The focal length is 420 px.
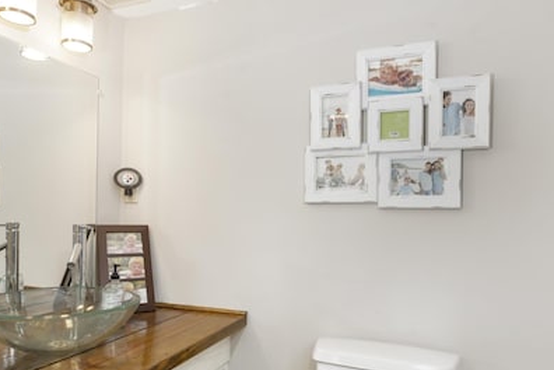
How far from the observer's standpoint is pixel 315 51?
5.36 feet

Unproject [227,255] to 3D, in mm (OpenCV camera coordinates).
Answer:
(-207, 293, 1684)

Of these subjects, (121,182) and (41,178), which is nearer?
(41,178)

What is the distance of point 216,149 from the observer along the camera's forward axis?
174 cm

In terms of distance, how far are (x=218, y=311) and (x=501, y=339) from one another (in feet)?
3.31

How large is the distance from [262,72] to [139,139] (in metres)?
0.65

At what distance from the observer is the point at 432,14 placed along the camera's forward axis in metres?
1.51

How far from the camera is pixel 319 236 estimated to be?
1.57 m

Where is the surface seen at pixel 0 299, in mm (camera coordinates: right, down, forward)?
(-895, 368, 1266)

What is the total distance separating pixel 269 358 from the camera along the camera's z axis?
1588mm

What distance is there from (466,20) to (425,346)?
3.59 feet

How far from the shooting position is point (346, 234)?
1535 mm

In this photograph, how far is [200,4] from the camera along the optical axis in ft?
5.96

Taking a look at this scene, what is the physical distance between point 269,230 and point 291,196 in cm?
16

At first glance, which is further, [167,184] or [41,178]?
[167,184]

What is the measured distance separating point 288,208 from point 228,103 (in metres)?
0.51

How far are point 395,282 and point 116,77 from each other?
1487mm

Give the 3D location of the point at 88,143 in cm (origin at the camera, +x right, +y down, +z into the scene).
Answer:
(-80, -17, 174)

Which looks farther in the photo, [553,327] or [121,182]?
[121,182]

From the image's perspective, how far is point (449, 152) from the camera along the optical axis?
4.67 ft

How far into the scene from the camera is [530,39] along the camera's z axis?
1401 millimetres

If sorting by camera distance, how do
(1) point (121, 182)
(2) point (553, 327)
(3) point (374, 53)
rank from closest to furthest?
(2) point (553, 327) < (3) point (374, 53) < (1) point (121, 182)

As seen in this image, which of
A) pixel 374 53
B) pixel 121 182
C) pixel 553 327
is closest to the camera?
pixel 553 327
